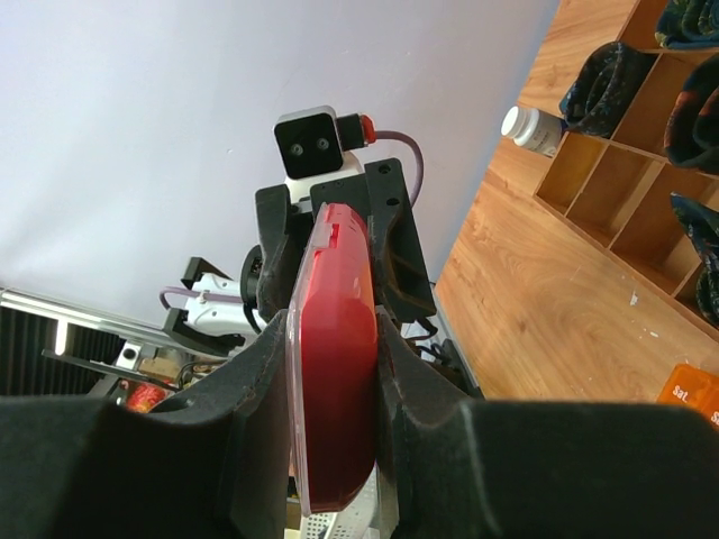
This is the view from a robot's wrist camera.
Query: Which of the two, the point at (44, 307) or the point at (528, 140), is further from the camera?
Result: the point at (44, 307)
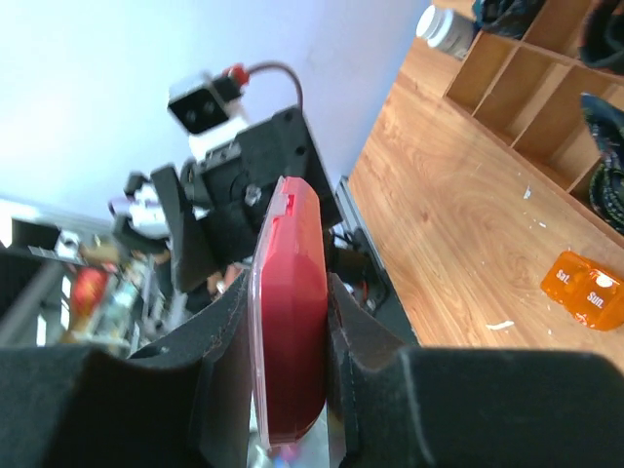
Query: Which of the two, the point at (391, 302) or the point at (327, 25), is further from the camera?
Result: the point at (327, 25)
